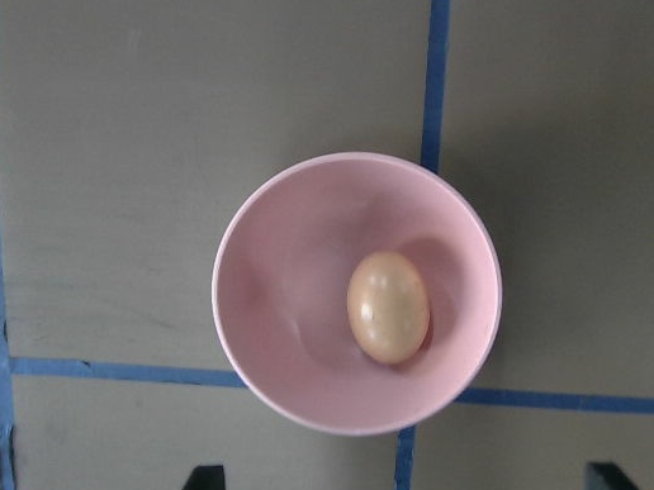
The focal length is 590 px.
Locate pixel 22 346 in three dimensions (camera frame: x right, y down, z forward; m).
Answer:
(-0.176, 0.059, 0.347)

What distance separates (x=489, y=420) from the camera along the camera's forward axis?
1.092 feet

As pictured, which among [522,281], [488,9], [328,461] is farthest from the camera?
[328,461]

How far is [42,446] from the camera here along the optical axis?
0.36 metres

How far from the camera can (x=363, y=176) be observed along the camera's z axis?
276mm

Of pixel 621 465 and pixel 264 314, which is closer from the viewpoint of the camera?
pixel 264 314

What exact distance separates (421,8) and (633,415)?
0.835 feet

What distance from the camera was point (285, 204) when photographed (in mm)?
285

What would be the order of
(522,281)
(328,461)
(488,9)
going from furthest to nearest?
1. (328,461)
2. (522,281)
3. (488,9)

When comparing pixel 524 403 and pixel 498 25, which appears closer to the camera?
pixel 498 25

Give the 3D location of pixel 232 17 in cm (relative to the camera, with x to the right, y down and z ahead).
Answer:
(-4.8, -11.7, 30.8)

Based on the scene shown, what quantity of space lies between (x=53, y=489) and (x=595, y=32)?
1.324ft

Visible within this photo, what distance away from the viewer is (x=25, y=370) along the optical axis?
0.35 meters

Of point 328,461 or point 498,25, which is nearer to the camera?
point 498,25

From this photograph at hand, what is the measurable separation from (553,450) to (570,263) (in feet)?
0.36

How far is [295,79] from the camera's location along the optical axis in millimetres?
310

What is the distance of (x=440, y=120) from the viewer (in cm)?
30.8

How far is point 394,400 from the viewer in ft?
0.96

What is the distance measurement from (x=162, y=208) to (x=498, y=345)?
202mm

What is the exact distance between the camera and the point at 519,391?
0.33 meters

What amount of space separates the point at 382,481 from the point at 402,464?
0.02 m

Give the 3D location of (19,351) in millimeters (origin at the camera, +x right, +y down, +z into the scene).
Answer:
(-178, 62, 348)

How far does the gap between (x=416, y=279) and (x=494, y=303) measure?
0.142 feet
